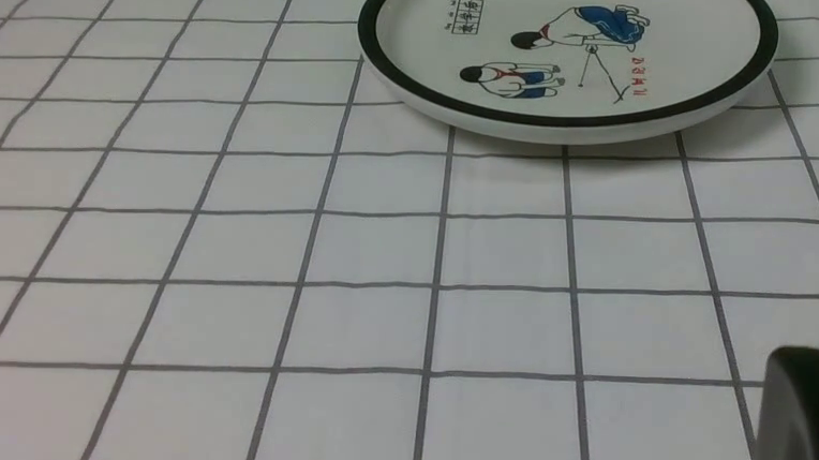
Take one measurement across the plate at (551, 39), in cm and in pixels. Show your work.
Actual size ≈ 18.3 cm
Opposite edges: (360, 40), (777, 40)
Size in pixels = 777 − 360 = 417 px
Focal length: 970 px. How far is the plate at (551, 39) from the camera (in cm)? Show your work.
Distance = focal length × actual size ÷ size in pixels = 970 × 18.3 ÷ 417 = 42.6 cm
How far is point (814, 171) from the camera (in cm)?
38.2
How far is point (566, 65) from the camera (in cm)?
44.3
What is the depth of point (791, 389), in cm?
10.4
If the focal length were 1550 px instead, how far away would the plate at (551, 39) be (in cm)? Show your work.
Distance = focal length × actual size ÷ size in pixels = 1550 × 18.3 ÷ 417 = 68.0 cm
